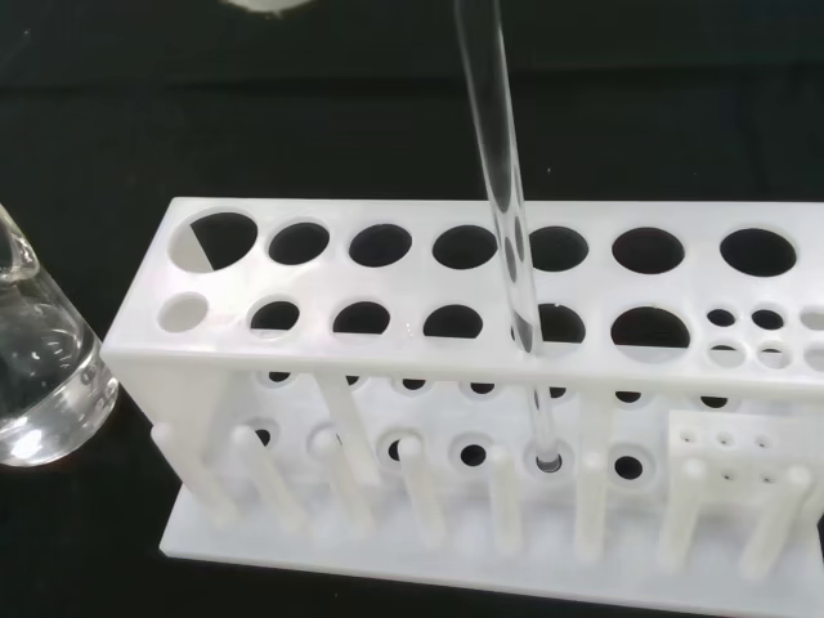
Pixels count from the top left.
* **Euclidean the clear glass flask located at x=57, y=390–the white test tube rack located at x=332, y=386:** 5.3 inches
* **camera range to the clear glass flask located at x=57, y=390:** 12.3 inches
